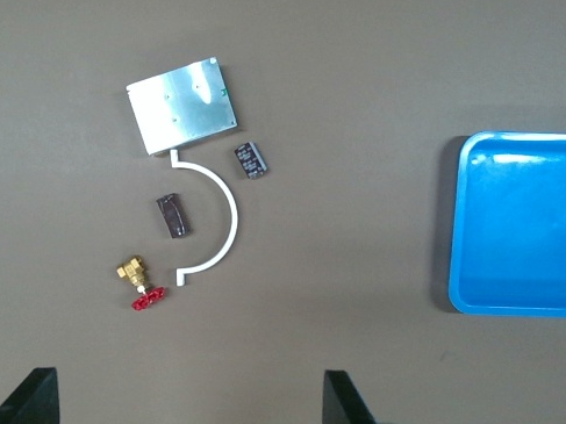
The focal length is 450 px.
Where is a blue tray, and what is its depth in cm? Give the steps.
Location: (523, 225)
Edges: (517, 133), (517, 314)
Span in pixels = 314 - 133 = 181 px
Physical span ≈ 26.1 cm
Distance = focal length * physical span / span in pixels = 450 * 26.1 / 181 = 64.9 cm
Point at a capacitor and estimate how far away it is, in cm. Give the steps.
Location: (250, 160)
Edges: (243, 144), (259, 177)
Span in pixels = sqrt((259 - 243)^2 + (177 - 144)^2) = 37 px
Physical span ≈ 5.3 cm
Distance = focal length * physical span / span in pixels = 450 * 5.3 / 37 = 64.5 cm
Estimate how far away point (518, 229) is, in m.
0.67
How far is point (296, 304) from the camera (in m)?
0.68
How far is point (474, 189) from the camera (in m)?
0.66
